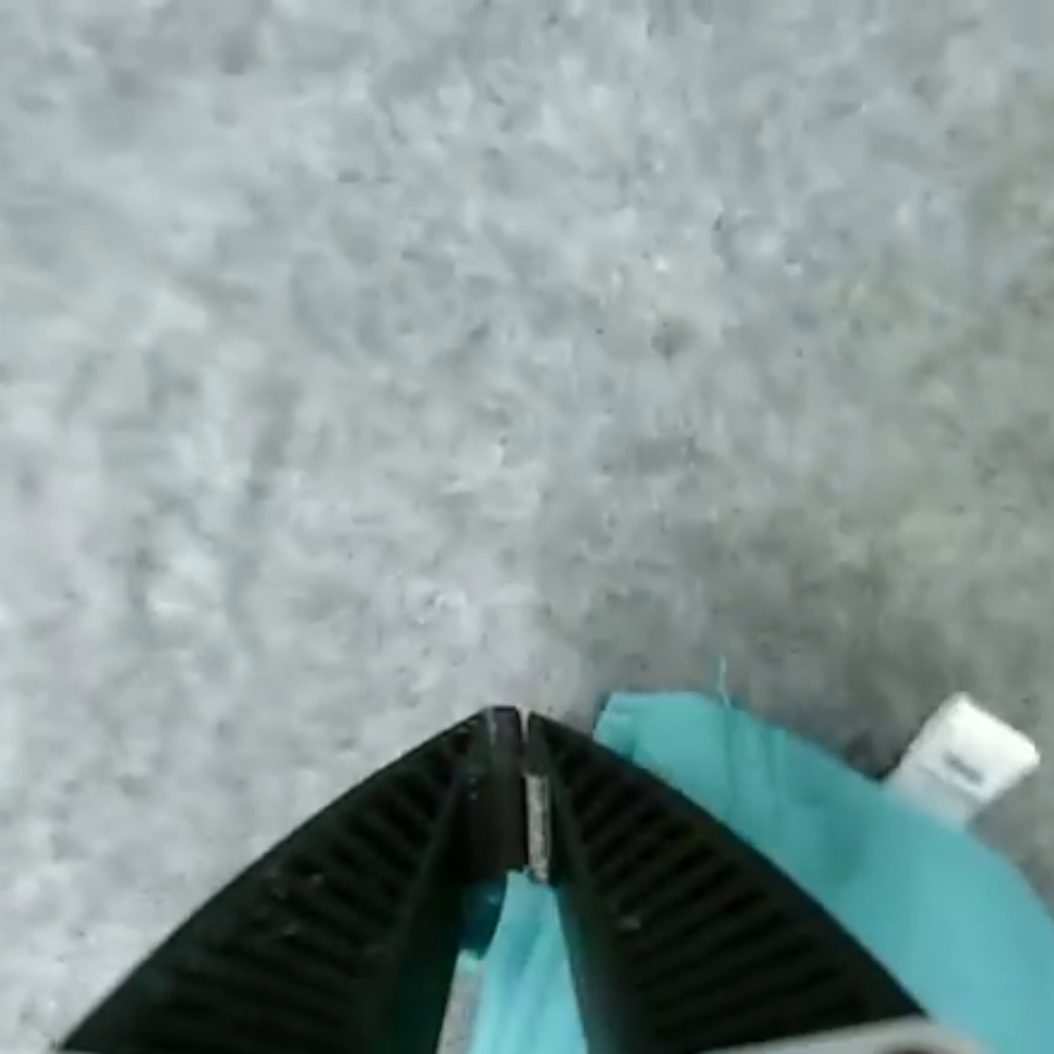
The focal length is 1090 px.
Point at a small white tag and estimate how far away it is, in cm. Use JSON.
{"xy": [963, 750], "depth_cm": 14.2}
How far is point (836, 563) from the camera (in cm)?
13.3
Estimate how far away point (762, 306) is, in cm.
12.3
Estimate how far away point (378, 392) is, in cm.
12.6
